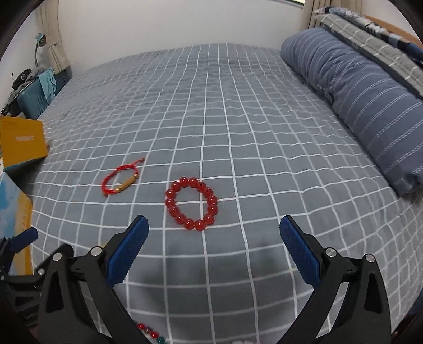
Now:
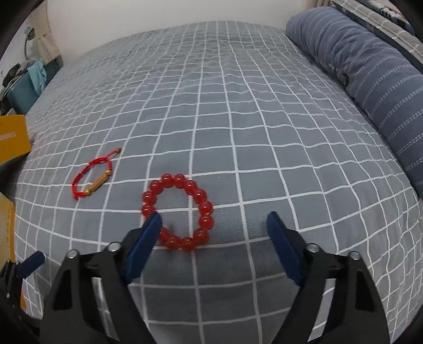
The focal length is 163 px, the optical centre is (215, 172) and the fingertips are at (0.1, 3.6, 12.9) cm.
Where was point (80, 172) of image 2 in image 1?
[108, 175]
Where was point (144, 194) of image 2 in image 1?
[167, 191]
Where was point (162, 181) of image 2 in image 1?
[180, 182]
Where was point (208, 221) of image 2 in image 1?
[214, 209]
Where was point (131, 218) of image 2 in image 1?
[157, 208]
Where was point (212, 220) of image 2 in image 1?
[217, 208]
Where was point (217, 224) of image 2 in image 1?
[221, 212]
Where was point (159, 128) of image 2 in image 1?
[174, 144]
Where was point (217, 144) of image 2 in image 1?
[220, 158]
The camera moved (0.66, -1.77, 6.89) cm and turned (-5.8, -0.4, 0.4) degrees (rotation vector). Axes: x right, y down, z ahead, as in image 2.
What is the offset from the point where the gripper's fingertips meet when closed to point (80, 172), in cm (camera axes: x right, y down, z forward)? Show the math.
In image 1: (108, 175)
Lens distortion: too large to triangulate
Estimated depth ≈ 17.0 cm
Right of the camera ≈ -19.0 cm
Down from the camera ≈ 0.0 cm
From the fingertips = (right, down, depth) − fingertips = (-19.0, 0.0, 17.0) − (0.1, 3.6, 12.9) = (-19.1, -3.6, 4.1) cm
Between the fingers? no
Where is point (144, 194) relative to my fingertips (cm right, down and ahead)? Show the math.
In image 1: (167, 191)
Lens distortion: too large to triangulate
Estimated depth ≈ 15.1 cm
Right of the camera ≈ -7.1 cm
Down from the camera ≈ 2.3 cm
From the fingertips = (right, down, depth) − fingertips = (-7.1, 2.3, 15.1) − (0.1, 3.6, 12.9) = (-7.2, -1.3, 2.2) cm
Between the fingers? no
